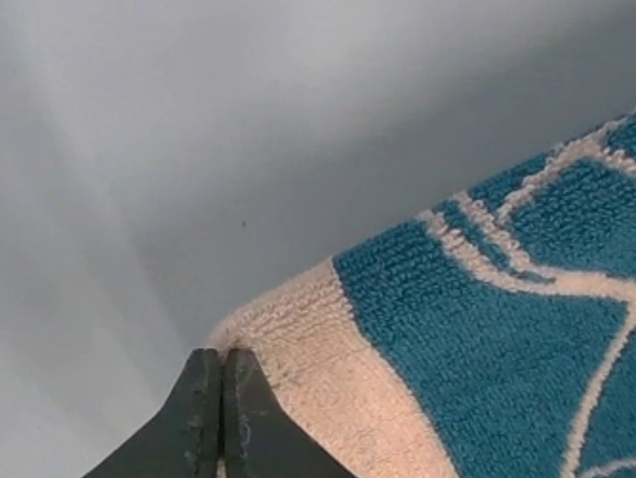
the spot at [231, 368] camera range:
13.1 cm
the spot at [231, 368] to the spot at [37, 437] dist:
9.9 cm
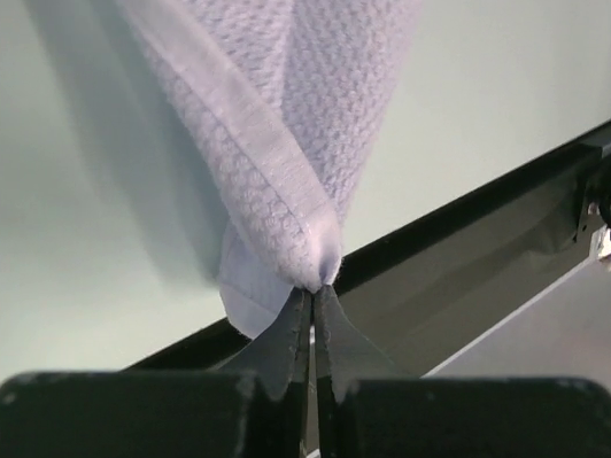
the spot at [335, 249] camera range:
15.0 cm
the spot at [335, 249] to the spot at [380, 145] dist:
11.8 cm
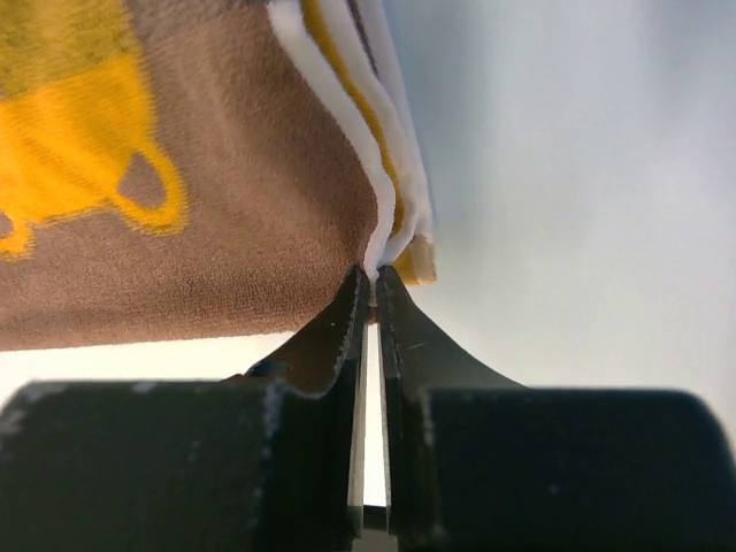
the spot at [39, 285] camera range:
17.9 cm
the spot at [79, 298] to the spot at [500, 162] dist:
16.8 cm
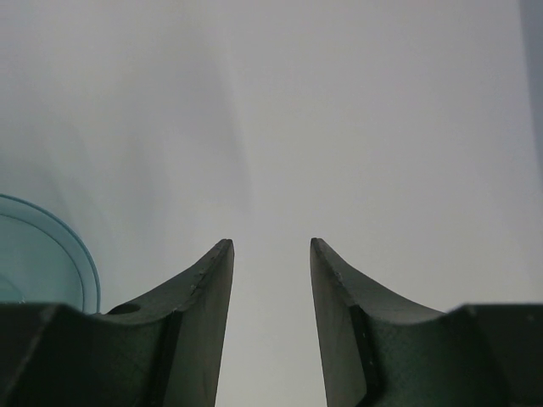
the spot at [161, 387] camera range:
6.3 cm
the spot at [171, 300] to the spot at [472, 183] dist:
38.4 cm
